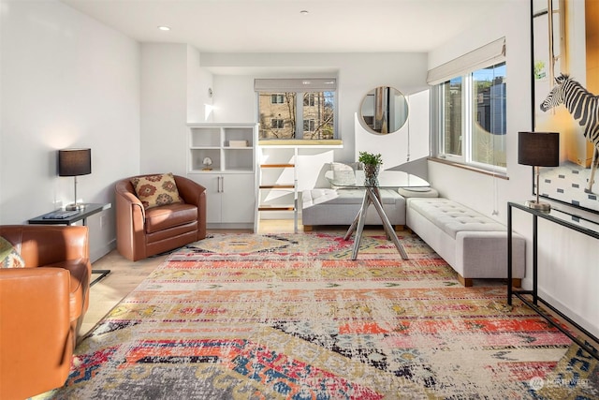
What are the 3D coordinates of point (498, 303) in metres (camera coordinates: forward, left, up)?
(3.31, -1.52, -0.79)

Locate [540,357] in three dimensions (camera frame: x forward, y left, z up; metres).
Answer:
(2.48, -1.38, -0.90)

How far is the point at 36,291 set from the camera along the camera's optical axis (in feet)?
6.68

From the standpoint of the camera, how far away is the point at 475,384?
7.27ft

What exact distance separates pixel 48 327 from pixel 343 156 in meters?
5.16

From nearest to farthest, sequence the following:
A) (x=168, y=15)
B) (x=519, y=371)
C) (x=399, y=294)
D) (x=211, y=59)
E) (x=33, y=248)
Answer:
1. (x=519, y=371)
2. (x=33, y=248)
3. (x=399, y=294)
4. (x=168, y=15)
5. (x=211, y=59)

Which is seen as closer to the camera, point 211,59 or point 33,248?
point 33,248

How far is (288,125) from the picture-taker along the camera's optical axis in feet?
23.1

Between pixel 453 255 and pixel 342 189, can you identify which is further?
pixel 342 189

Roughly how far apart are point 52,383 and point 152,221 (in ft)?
8.47

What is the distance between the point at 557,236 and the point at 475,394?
1587 mm

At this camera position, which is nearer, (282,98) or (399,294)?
(399,294)

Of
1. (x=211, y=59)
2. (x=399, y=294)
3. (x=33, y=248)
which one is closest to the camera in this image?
(x=33, y=248)

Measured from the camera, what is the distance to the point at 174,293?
3.56 m

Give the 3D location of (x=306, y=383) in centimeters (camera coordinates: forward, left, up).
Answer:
(224, -4, -95)

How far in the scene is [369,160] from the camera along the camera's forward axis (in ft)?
15.1

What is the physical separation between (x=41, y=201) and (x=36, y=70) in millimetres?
1075

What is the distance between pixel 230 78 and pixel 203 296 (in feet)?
14.4

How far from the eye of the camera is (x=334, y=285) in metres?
3.75

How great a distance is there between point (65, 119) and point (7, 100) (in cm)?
78

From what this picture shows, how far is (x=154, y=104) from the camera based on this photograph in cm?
577

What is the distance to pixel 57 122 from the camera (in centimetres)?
385

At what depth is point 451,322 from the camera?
296 cm
